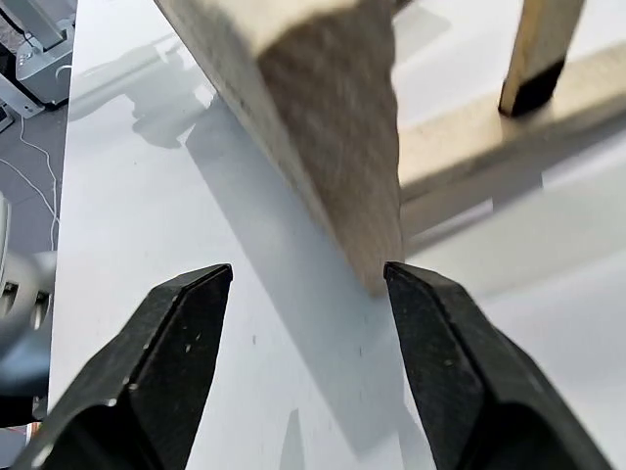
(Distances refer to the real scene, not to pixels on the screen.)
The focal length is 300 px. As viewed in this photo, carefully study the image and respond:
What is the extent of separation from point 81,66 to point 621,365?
0.57m

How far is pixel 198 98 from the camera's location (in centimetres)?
28.3

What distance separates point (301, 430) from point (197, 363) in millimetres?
90

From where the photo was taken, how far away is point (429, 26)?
24.0 cm

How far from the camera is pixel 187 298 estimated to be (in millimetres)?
70

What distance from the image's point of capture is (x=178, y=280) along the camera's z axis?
79 millimetres

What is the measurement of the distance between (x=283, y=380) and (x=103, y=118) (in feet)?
1.08

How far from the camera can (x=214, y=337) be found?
0.09 m

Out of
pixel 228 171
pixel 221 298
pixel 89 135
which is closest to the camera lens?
pixel 221 298

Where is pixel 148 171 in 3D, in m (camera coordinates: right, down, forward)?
(-0.141, -0.070, 0.258)

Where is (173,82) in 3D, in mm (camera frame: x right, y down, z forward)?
(-140, -174, 304)

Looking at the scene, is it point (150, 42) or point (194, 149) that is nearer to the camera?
point (194, 149)

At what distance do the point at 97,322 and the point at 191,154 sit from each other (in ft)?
0.48

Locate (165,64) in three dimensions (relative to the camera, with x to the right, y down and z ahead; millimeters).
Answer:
(-157, -204, 322)

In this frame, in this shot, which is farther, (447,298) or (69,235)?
(69,235)

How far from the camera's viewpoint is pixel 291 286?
0.17 meters

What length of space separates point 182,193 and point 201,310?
0.19 m

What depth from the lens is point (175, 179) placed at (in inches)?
9.65

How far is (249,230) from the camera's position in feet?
0.67

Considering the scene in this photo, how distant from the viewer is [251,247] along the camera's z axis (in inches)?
7.74

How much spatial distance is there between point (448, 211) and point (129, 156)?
0.27 meters

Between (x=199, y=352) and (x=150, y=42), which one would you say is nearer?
(x=199, y=352)

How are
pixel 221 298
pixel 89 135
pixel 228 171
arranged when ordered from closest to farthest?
pixel 221 298, pixel 228 171, pixel 89 135
